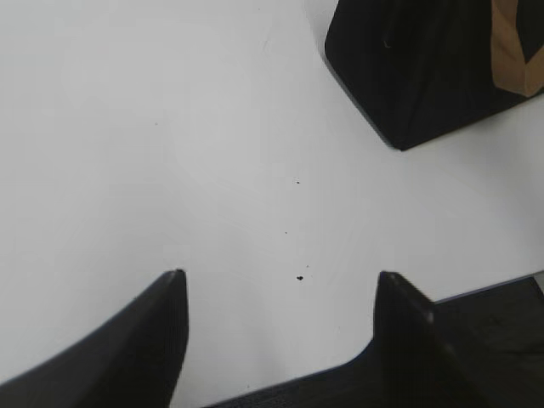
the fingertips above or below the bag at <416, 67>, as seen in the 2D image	Below.
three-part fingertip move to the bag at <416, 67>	Right 0.11 metres, up 0.04 metres and forward 0.25 metres.
